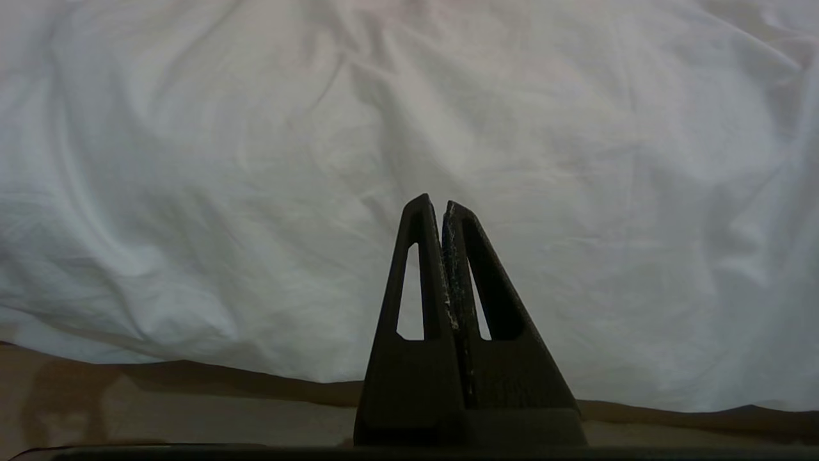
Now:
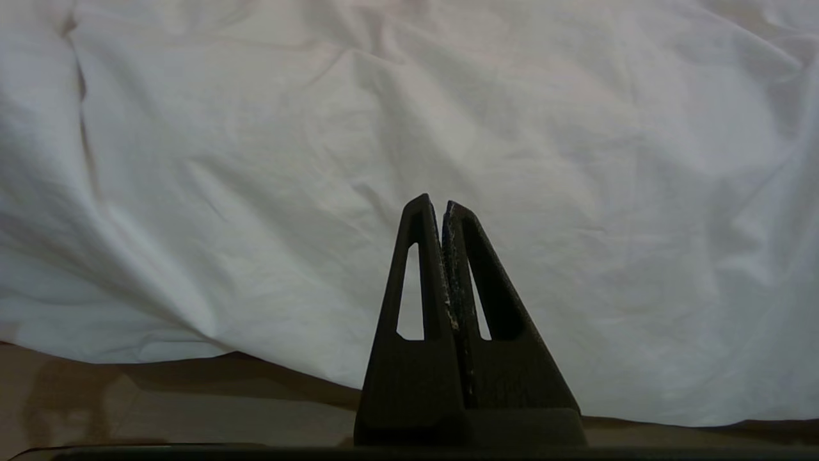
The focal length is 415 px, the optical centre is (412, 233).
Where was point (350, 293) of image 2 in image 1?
[355, 301]
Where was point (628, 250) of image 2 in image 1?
[625, 256]
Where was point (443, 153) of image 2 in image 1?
[443, 164]
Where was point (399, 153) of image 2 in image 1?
[400, 165]
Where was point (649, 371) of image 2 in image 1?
[646, 372]
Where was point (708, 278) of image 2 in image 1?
[704, 282]
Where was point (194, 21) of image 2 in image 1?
[194, 31]
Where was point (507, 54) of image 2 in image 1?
[505, 61]
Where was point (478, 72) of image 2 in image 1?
[476, 81]
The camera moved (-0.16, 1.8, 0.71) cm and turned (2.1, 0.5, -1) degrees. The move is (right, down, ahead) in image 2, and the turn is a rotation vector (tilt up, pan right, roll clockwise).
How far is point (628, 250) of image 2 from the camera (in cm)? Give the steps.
Same point in image 1: (625, 256)
Lens distortion: small
Without the rotation = (625, 256) rotated by (-2.1, -0.5, 1) degrees = (620, 275)
Disparity in y = 275 - 250 = 25 px
Pixels from centre = 275 - 233 = 42 px
Depth = (focal length × move down - pixels from centre × move ahead) / disparity = (415 × 1.8 - 42 × 0.71) / 25 = (747 - 29.82) / 25 = 717.18 / 25 = 28.7 cm
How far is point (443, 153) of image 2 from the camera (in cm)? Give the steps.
Same point in image 1: (443, 164)
Lens distortion: small
Without the rotation = (443, 164) rotated by (-2.1, -0.5, 1) degrees = (440, 180)
Disparity in y = 180 - 153 = 27 px
Pixels from centre = 180 - 233 = -53 px
Depth = (focal length × move down - pixels from centre × move ahead) / disparity = (415 × 1.8 - (-53) × 0.71) / 27 = (747 - (-37.63)) / 27 = 784.63 / 27 = 29.1 cm
